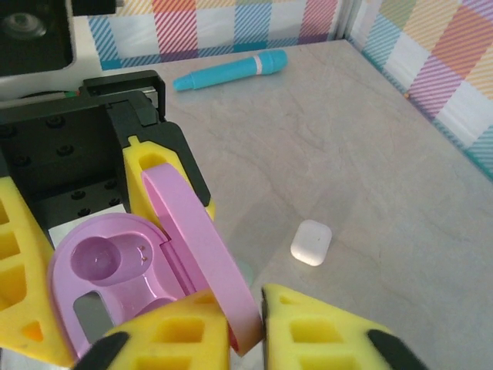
Q1. Vertically, in the tool's frame, how far is it from the tool tip's line to the lid?
A1. Up by 2.9 centimeters.

Q2. How much do I need to move up or down, in my own frame, to center the gripper on the purple case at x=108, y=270?
A2. Up by 0.2 centimeters.

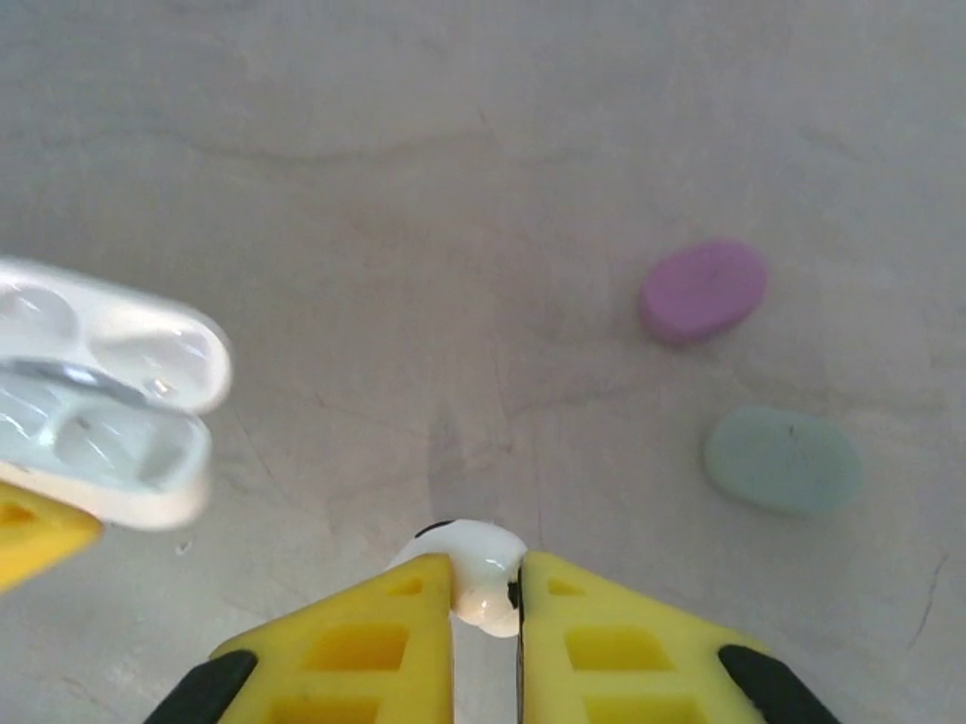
Q3. Vertically, in the tool's frame, how far is it from the tool tip's line to the open case at x=106, y=423?
A3. Up by 0.7 centimeters.

Q4. How much do I need to move up or down, in my own frame, to center the gripper on the white earbud?
A4. Up by 0.3 centimeters.

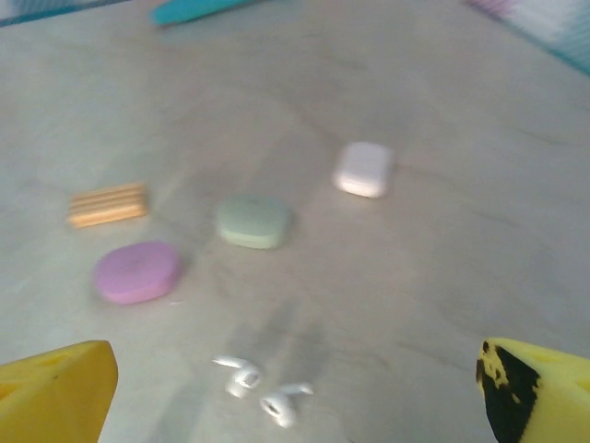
Q5. Vertically, in the tool's frame, how far is it from the tool tip's line to the white earbuds?
A5. Down by 11.9 centimeters.

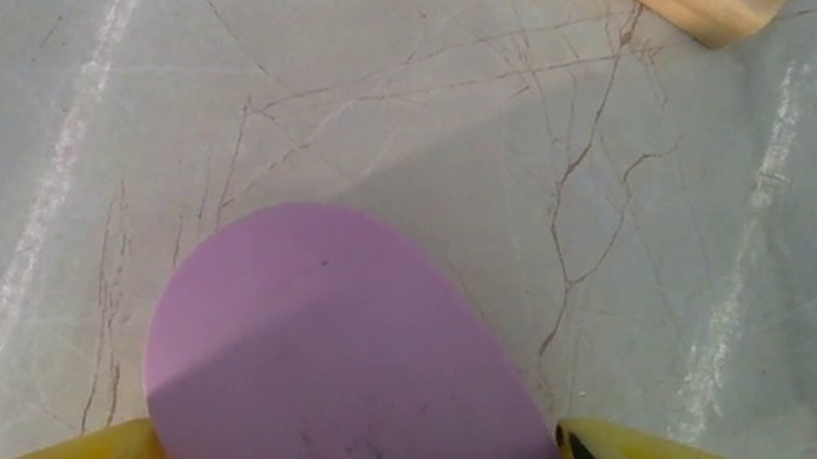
Q6. Vertically, in the tool's frame, how far is it from the tool tip's line to the purple case at x=355, y=414?
A6. Up by 2.3 centimeters.

